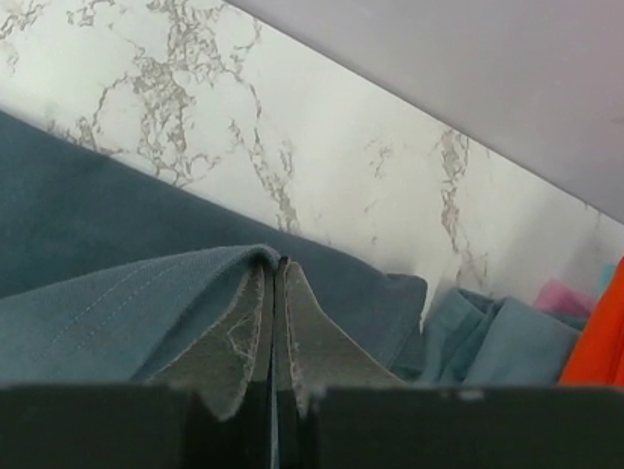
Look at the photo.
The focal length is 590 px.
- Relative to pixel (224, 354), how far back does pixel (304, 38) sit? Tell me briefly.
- Around 8.4 in deeper.
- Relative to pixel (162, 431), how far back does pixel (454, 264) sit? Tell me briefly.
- Around 11.4 in deeper.
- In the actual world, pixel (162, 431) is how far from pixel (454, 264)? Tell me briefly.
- Best guess: 11.9 in.
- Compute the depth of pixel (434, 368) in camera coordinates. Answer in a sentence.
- I'd estimate 11.7 in.
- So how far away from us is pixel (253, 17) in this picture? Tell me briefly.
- Somewhere near 11.5 in.
